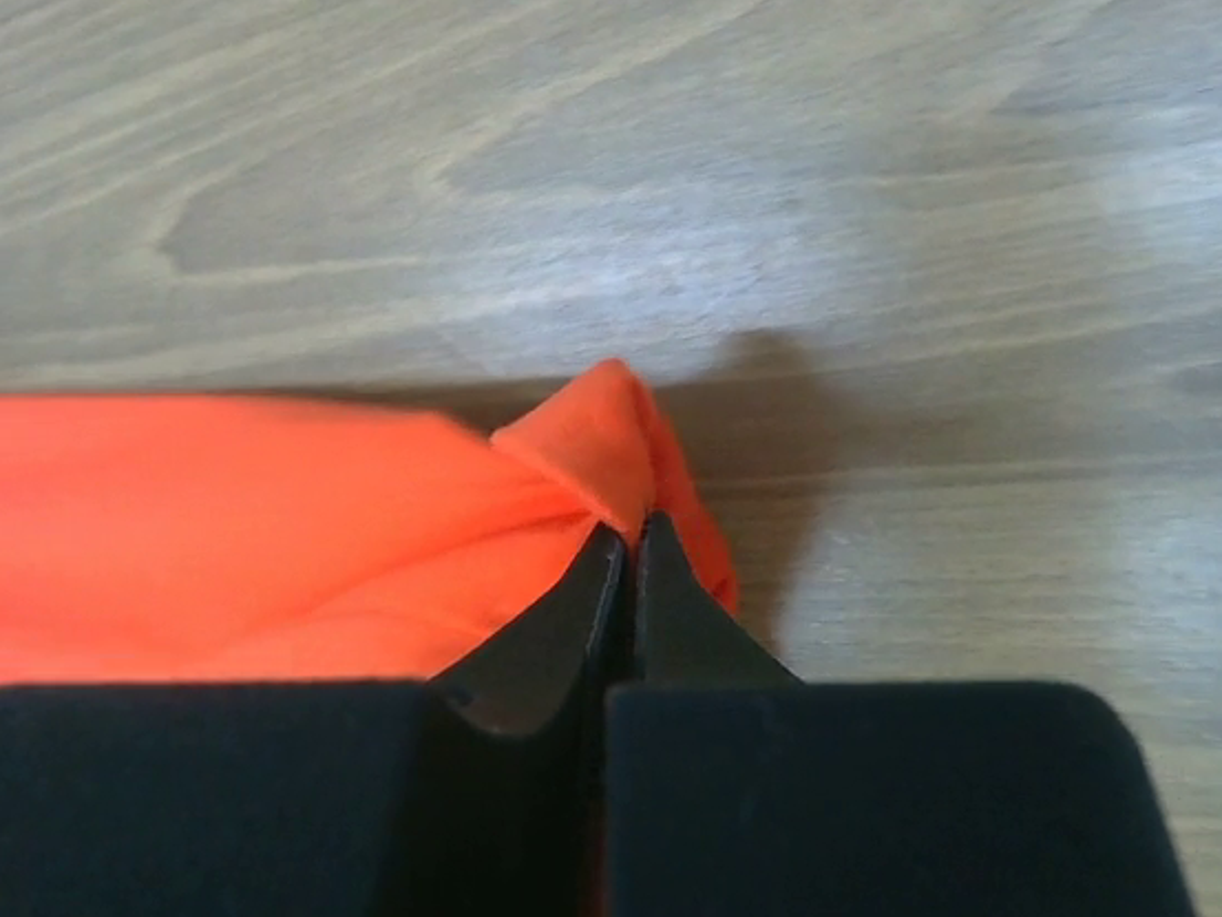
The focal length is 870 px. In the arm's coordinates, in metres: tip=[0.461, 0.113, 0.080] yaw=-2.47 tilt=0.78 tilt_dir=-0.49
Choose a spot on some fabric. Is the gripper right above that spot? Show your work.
Fabric: at (151, 538)
Spot straight below the gripper: (742, 455)
Error right in the picture: about -0.186 m
Error up in the picture: about -0.035 m
Picture right, in the arm's axes = (cos(yaw), sin(yaw)) = (cos(-2.47), sin(-2.47)) = (-0.783, -0.622)
Picture up, in the arm's axes = (-sin(yaw), cos(yaw)) = (0.622, -0.783)
Move = error right * picture right + error up * picture up = -0.186 * (-0.783, -0.622) + (-0.035) * (0.622, -0.783) = (0.124, 0.143) m
New position = tip + move = (0.461, 0.113) + (0.124, 0.143) = (0.585, 0.256) m
Distance to move = sqrt(0.124^2 + 0.143^2) = 0.189 m
Lined up (within 0.02 m)? 0.189 >= 0.02, so no
